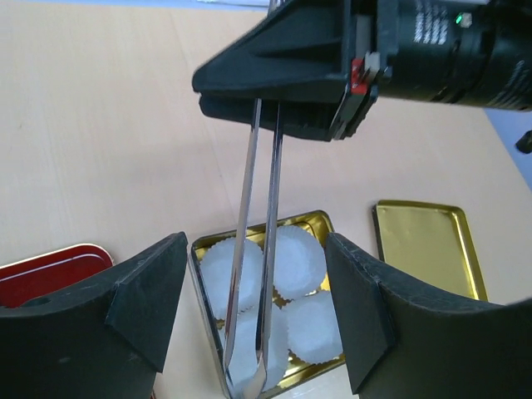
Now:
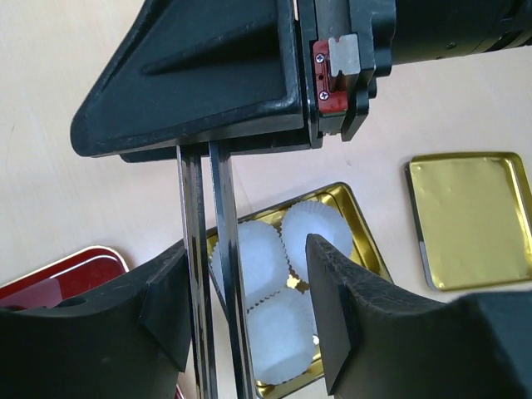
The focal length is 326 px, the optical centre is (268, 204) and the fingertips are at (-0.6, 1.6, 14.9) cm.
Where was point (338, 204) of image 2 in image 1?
[315, 233]
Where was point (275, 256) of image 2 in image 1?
[255, 273]
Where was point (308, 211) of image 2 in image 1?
[289, 236]
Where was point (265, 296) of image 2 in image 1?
[241, 309]
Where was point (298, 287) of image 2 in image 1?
[276, 302]
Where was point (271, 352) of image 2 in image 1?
[246, 364]
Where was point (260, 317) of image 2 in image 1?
[238, 330]
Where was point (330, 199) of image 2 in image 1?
[308, 228]
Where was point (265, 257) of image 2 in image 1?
[246, 272]
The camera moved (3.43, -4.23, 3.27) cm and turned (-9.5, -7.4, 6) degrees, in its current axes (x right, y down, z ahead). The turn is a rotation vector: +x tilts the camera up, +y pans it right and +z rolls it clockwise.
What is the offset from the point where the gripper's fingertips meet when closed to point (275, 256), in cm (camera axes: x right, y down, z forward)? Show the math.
Match in image 1: (255, 273)
Lens distortion: small
Without the rotation = (255, 273) rotated by (9.5, 7.4, -6) degrees = (301, 217)
Parallax in y = 217 - 256 = -39 px
Pixels from centre = 217 - 204 = 13 px
Depth = (focal length * move down - pixels from centre * move ahead) / parallax = (326 * (-4.23) - 13 * 3.27) / (-39) = (-1378.98 - 42.51) / (-39) = -1421.49 / (-39) = 36.4 cm
Right of the camera = (x - centre x) * depth / focal length = (275 - 268) * 36.4 / 326 = 0.8 cm
Down from the camera = (y - centre y) * depth / focal length = (256 - 204) * 36.4 / 326 = 5.8 cm
From the fingertips = (right, down, depth) - fingertips = (0.8, 5.8, 36.4) - (-0.6, 1.6, 14.9) = (1.4, 4.2, 21.5) cm
Would closing now pinch that exact spot? no
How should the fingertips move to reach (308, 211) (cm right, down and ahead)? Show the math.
Match in image 1: (289, 236)
Lens distortion: small
Without the rotation = (289, 236) rotated by (9.5, 7.4, -6) degrees = (332, 177)
Parallax in y = 177 - 211 = -34 px
Pixels from centre = 177 - 204 = -27 px
Depth = (focal length * move down - pixels from centre * move ahead) / parallax = (326 * (-4.23) - (-27) * 3.27) / (-34) = (-1378.98 - (-88.29)) / (-34) = -1290.69 / (-34) = 38.0 cm
Right of the camera = (x - centre x) * depth / focal length = (308 - 268) * 38.0 / 326 = 4.7 cm
Down from the camera = (y - centre y) * depth / focal length = (211 - 204) * 38.0 / 326 = 0.8 cm
From the fingertips = (right, down, depth) - fingertips = (4.7, 0.8, 38.0) - (-0.6, 1.6, 14.9) = (5.3, -0.8, 23.1) cm
Would closing now pinch that exact spot? no
